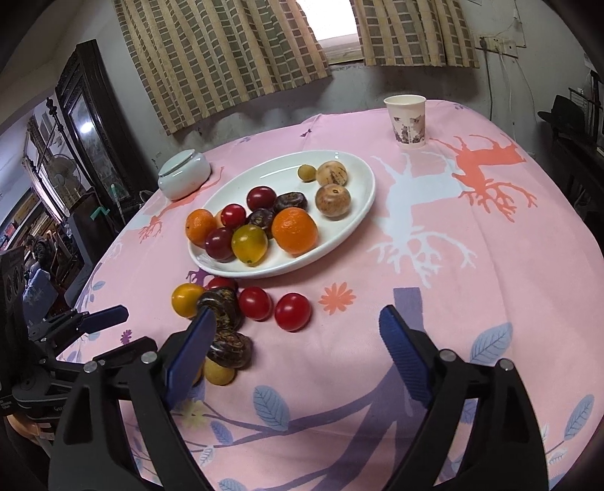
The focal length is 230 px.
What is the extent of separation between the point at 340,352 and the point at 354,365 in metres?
0.016

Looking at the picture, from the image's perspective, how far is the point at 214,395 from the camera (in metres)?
0.166

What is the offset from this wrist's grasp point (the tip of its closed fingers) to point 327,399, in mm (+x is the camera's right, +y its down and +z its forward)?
(20, 75, 14)

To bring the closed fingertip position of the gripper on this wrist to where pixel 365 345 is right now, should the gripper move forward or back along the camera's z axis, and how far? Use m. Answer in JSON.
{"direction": "forward", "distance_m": 0.034}

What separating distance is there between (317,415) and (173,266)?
28.7cm

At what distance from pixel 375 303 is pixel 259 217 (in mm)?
167

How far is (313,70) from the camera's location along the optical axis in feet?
2.416

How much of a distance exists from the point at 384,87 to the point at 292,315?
1.013m

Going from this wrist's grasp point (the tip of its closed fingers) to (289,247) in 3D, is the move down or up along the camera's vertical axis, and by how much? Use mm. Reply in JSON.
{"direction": "up", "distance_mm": 36}

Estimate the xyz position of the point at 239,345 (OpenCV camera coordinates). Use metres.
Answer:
(-0.046, 0.078, 0.167)

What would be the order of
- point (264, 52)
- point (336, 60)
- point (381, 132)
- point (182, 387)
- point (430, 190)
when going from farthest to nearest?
point (336, 60)
point (264, 52)
point (381, 132)
point (430, 190)
point (182, 387)

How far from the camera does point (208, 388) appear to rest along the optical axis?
0.566ft

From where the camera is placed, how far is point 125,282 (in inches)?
13.10

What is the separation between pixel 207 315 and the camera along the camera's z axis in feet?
0.346

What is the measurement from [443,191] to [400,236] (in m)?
0.091

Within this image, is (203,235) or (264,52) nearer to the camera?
(203,235)

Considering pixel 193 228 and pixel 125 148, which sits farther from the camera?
pixel 125 148

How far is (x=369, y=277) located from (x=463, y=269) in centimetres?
9.0

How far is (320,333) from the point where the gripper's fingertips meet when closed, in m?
0.067

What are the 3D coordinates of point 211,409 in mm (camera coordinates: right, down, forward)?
(-76, 142, 157)

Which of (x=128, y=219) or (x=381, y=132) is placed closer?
(x=381, y=132)

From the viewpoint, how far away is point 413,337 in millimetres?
83

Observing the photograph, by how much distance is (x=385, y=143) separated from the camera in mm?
364

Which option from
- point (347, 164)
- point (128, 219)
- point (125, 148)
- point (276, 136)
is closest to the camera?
point (347, 164)

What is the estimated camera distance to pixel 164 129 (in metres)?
1.112

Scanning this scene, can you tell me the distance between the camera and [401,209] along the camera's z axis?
0.814 feet

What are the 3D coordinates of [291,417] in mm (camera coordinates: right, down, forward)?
(-6, 127, 139)
